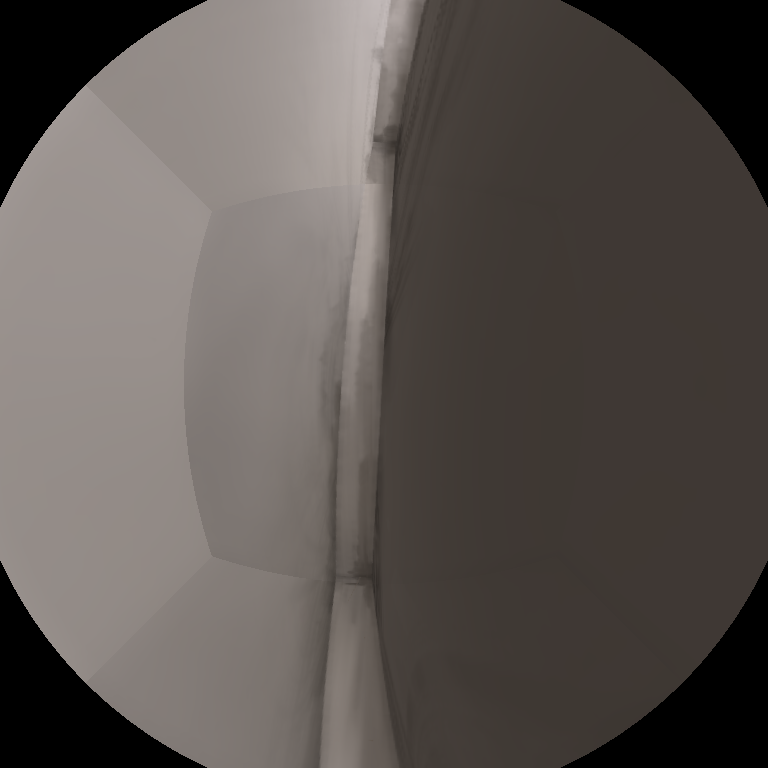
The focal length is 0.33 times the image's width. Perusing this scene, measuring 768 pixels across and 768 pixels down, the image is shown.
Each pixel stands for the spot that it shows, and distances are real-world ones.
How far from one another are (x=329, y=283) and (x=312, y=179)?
0.248m

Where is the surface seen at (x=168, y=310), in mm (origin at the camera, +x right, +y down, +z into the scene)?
(-80, -27, 68)

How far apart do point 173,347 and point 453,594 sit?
253 mm

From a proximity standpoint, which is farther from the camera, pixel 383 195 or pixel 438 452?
pixel 383 195

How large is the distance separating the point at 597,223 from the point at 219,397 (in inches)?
7.54

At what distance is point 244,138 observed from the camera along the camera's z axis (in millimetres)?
74

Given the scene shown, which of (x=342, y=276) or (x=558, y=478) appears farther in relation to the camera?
(x=342, y=276)

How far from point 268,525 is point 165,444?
15.0 centimetres

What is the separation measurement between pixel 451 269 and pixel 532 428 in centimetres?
19.4

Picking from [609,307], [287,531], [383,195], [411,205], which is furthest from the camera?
[383,195]

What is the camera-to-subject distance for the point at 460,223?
0.211 meters

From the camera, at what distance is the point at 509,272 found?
134mm

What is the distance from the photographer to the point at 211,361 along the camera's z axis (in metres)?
0.104

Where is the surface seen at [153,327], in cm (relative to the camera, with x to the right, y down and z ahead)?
(-8.0, -1.9, 6.1)

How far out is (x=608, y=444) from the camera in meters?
0.063

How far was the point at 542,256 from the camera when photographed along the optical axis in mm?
100

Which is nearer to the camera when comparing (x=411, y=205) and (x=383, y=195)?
(x=411, y=205)

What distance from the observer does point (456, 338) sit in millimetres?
227

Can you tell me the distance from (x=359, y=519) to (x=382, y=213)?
1451 mm

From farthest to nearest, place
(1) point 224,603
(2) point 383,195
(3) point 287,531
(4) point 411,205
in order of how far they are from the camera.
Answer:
(2) point 383,195, (4) point 411,205, (3) point 287,531, (1) point 224,603

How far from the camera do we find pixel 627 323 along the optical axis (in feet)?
0.183

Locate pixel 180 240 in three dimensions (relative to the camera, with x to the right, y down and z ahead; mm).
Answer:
(-78, -55, 64)

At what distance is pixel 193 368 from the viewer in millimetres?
89
